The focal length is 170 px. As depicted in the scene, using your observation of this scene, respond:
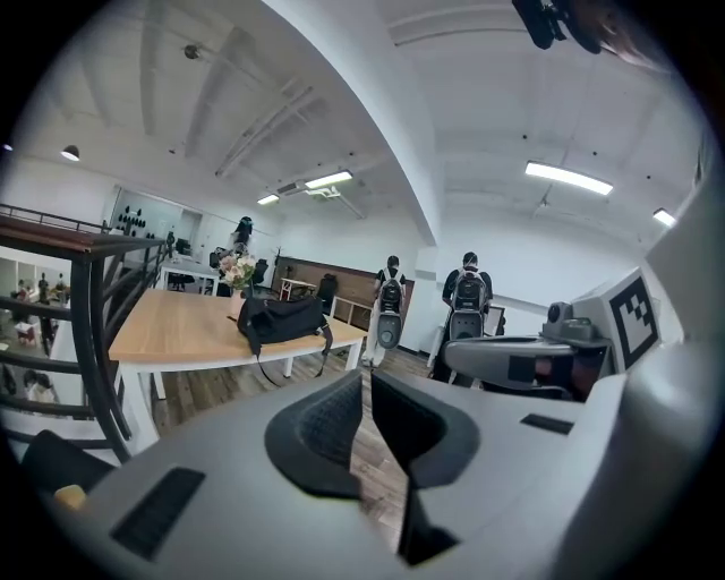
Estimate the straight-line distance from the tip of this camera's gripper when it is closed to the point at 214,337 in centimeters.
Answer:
67.7

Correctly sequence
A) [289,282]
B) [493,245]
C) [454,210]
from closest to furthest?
[493,245], [454,210], [289,282]

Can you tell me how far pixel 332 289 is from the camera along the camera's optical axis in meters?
4.288

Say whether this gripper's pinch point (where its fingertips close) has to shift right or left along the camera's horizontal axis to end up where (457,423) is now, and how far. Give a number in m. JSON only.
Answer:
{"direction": "right", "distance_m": 0.021}

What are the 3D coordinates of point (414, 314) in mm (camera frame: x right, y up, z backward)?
(989, -509, -3244)

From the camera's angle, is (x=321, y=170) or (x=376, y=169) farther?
(x=321, y=170)

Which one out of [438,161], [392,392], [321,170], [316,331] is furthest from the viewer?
[321,170]

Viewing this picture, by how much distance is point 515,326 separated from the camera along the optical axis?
2320 millimetres

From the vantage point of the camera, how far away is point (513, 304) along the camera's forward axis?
237.8cm

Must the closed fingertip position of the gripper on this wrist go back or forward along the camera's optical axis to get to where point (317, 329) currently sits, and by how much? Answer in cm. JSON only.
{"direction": "forward", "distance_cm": 76.3}

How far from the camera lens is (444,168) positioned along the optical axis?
2.393m

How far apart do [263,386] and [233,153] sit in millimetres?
4941

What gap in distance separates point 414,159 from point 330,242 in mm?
3418

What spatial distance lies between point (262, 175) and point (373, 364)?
551.1 centimetres

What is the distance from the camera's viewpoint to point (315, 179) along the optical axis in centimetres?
301.2

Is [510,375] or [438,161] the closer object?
[510,375]

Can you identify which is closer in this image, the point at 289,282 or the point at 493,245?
the point at 493,245

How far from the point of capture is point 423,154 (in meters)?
1.653

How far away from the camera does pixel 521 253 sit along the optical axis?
2323mm

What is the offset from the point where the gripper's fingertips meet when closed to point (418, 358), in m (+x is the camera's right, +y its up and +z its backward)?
(1.028, -1.266, -2.891)

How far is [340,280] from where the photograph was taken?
435.0cm

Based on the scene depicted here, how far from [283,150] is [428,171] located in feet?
10.098

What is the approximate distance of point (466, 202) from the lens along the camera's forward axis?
2823 millimetres

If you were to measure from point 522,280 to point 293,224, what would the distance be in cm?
631.5

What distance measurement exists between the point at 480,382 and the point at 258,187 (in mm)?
6784

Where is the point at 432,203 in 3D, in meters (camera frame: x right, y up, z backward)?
(1.002, 1.240, -2.248)

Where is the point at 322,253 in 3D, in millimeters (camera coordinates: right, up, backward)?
(-1149, 988, -4677)
